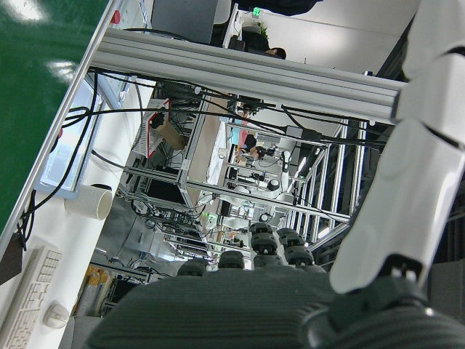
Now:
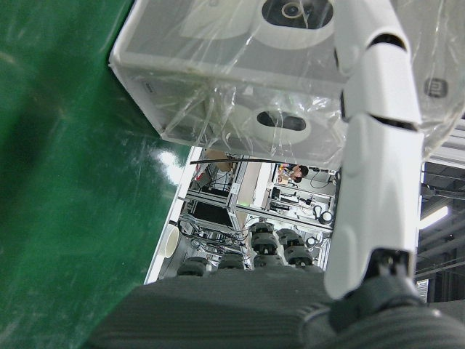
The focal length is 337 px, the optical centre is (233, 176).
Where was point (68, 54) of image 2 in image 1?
out of view
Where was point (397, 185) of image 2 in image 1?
moved
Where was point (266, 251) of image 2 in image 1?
on the gripper
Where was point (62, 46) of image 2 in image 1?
out of view
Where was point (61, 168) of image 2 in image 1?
out of view
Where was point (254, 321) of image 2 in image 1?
on the gripper
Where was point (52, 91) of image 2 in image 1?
out of view
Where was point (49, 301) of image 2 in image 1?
out of view
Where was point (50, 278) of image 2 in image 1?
out of view
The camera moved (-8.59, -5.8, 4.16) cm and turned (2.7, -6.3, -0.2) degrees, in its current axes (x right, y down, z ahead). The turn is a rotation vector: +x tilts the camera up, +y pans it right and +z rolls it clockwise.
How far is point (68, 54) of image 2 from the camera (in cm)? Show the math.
In image 1: out of view, so can't triangulate
Depth by eye ≈ 13.5 cm
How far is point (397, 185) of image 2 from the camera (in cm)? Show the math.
In image 1: it moved, so can't triangulate
Depth by eye ≈ 7.2 cm
